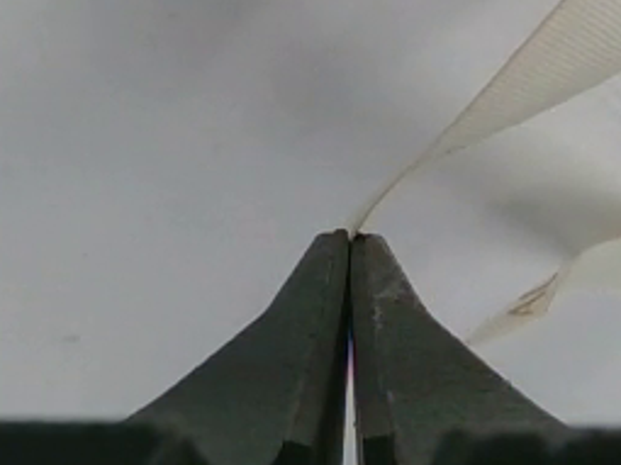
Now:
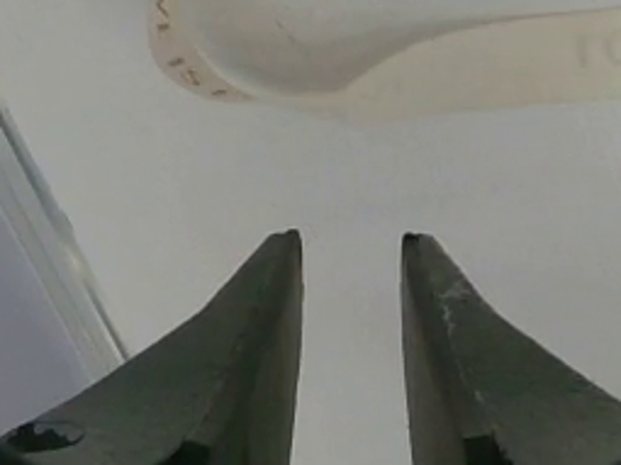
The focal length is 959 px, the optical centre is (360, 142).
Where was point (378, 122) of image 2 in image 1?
hidden
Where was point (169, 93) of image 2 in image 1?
out of view
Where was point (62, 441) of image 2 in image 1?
on the gripper
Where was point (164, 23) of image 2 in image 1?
out of view
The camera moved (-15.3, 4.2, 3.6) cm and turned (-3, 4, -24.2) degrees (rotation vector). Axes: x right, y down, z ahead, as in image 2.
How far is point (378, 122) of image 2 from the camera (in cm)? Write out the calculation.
In image 1: hidden, so can't triangulate
Depth by eye ≈ 28.1 cm
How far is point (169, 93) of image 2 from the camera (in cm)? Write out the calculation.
In image 1: out of view, so can't triangulate
Depth by eye ≈ 30.3 cm
